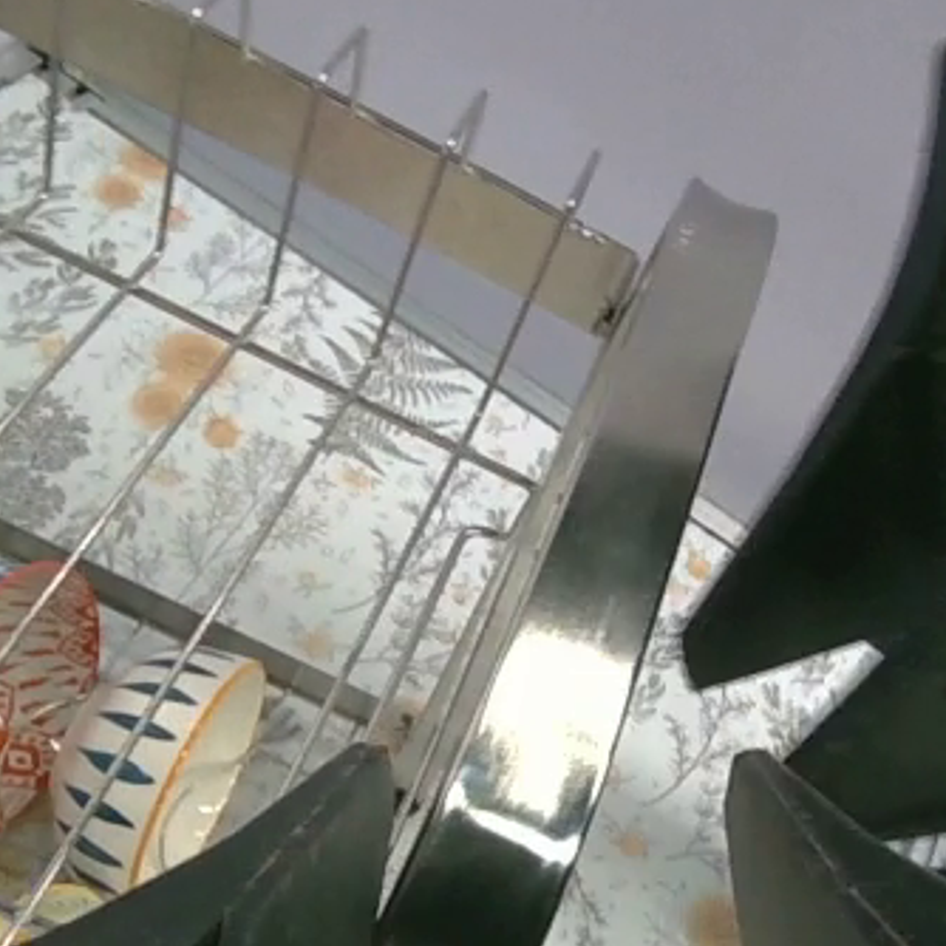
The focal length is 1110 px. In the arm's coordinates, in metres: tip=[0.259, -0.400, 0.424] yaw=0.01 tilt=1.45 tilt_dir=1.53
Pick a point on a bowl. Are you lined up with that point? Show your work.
Bowl: at (157, 817)
Spot straight below the gripper: (553, 759)
Offset right in the picture ≈ -0.050 m
Offset up in the picture ≈ 0.091 m (as if seen from straight overhead; perspective puts the point's pixel below the landing spot)
Picture right, in the arm's axes = (cos(yaw), sin(yaw)) = (cos(0.01), sin(0.01)) = (1.000, 0.010)
Picture up, in the arm's axes = (-sin(yaw), cos(yaw)) = (-0.010, 1.000)
Move = offset right × picture right + offset up × picture up = -0.050 × (1.000, 0.010) + 0.091 × (-0.010, 1.000) = (-0.051, 0.090) m
Target = tip + move = (0.259, -0.400) + (-0.051, 0.090) = (0.208, -0.310) m
Length of the move = √((-0.051)² + 0.090²) = 0.103 m
Lined up (within 0.02 m)? 0.103 ≥ 0.02, so no
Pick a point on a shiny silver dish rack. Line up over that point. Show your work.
Shiny silver dish rack: at (502, 760)
Spot straight below the gripper: (553, 759)
Offset right in the picture ≈ -0.009 m
Offset up in the picture ≈ -0.003 m
Picture right, in the arm's axes = (cos(yaw), sin(yaw)) = (cos(0.01), sin(0.01)) = (1.000, 0.010)
Picture up, in the arm's axes = (-sin(yaw), cos(yaw)) = (-0.010, 1.000)
Move = offset right × picture right + offset up × picture up = -0.009 × (1.000, 0.010) + (-0.003) × (-0.010, 1.000) = (-0.009, -0.003) m
Target = tip + move = (0.259, -0.400) + (-0.009, -0.003) = (0.250, -0.403) m
Length of the move = √((-0.009)² + (-0.003)²) = 0.009 m
Lined up to begin with (within 0.02 m)? 0.009 < 0.02, so yes
